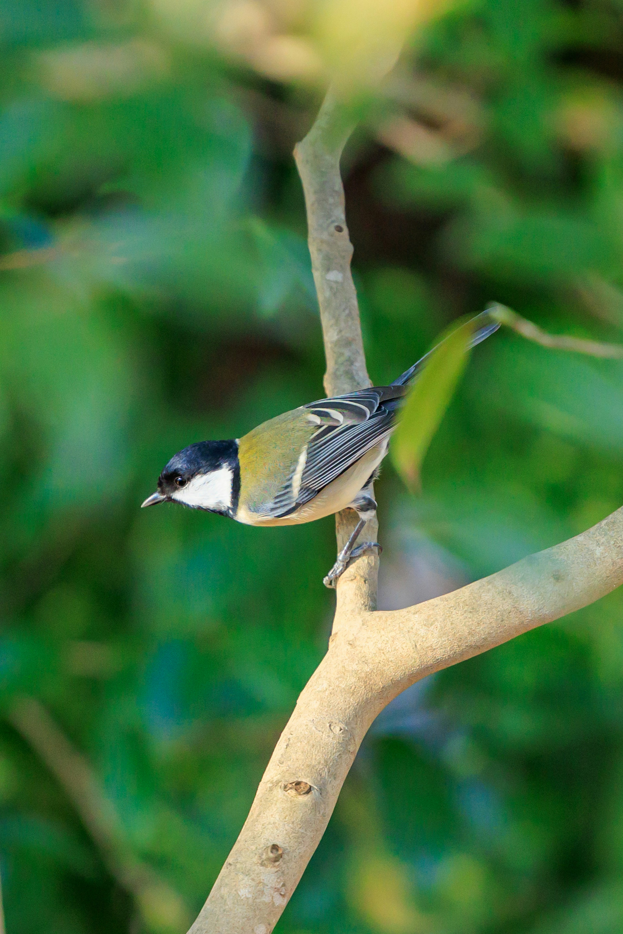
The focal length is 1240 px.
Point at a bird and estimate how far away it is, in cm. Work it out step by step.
Pixel: (302, 462)
Opposite edges: (142, 504), (498, 325)
Apparent size = √((498 - 142)² + (504 - 325)²) = 398 px
True size ≈ 13.5 cm
Depth = focal length · true size / apparent size = 1240 · 13.5 / 398 = 42.1 cm
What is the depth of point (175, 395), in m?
0.51
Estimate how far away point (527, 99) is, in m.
0.46
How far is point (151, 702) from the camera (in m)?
0.41
